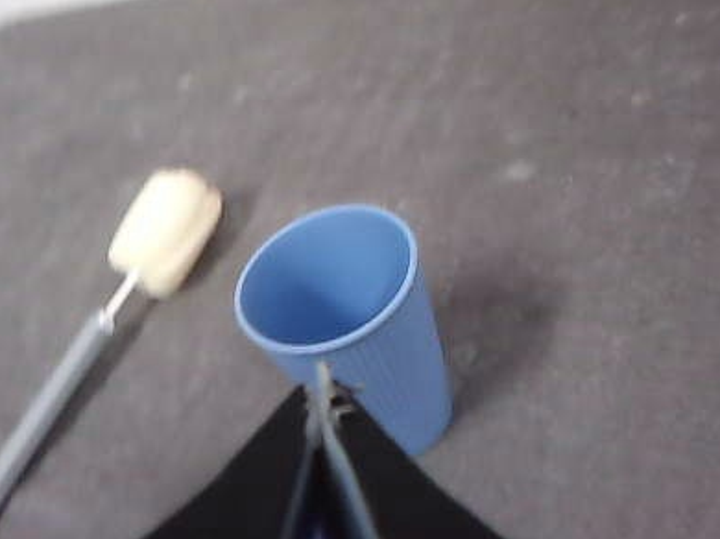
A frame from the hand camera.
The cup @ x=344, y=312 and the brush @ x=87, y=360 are 18.9 cm apart.
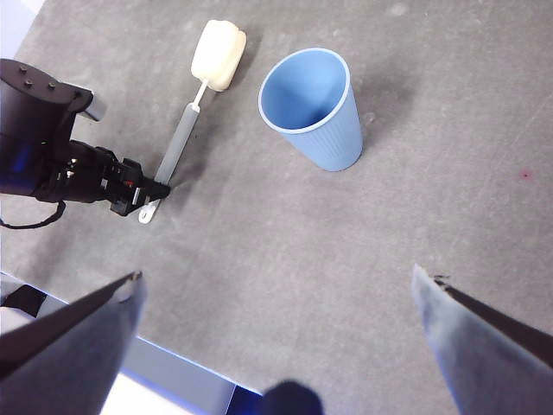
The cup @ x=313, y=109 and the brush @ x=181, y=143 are 18.9 cm apart.
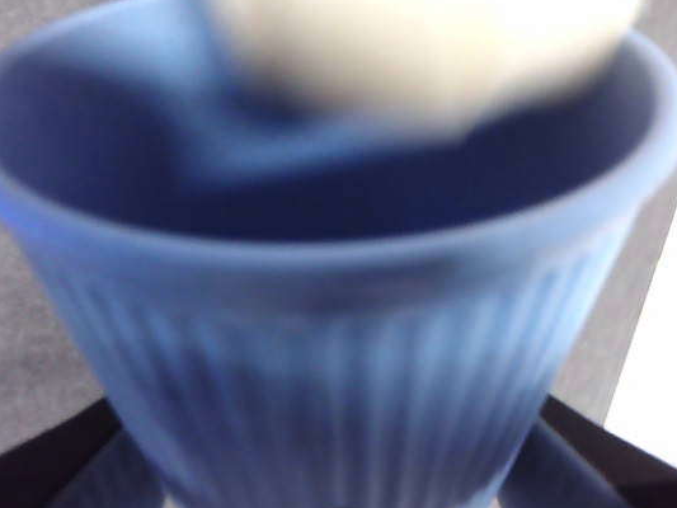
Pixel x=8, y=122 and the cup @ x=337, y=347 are 5.3 cm apart.
